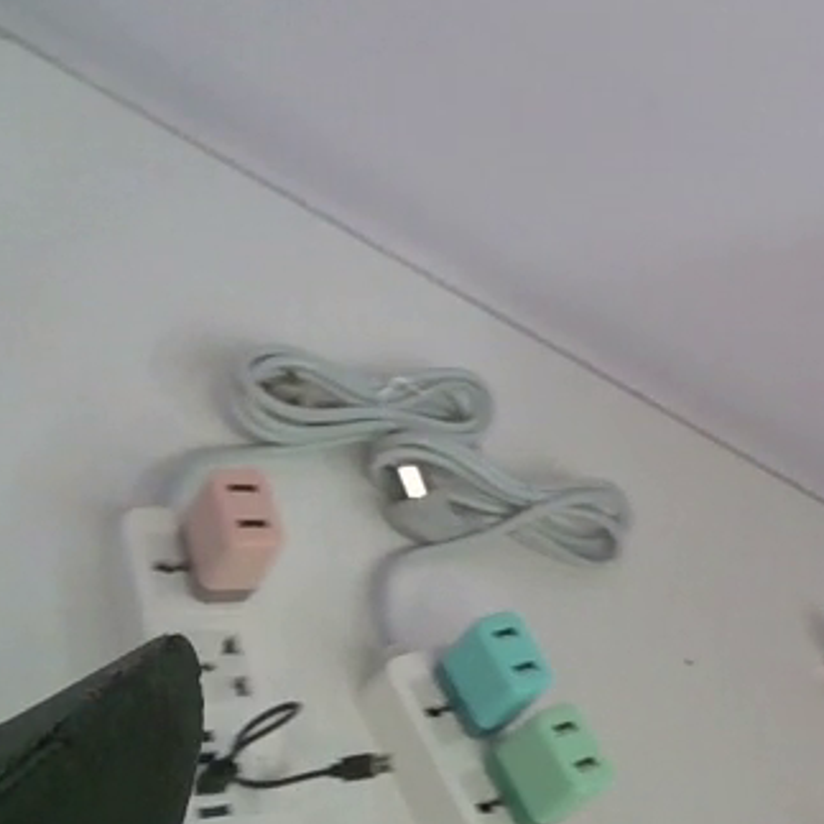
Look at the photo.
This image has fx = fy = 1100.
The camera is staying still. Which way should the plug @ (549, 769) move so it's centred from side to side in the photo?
Left

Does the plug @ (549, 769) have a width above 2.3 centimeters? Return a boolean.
True

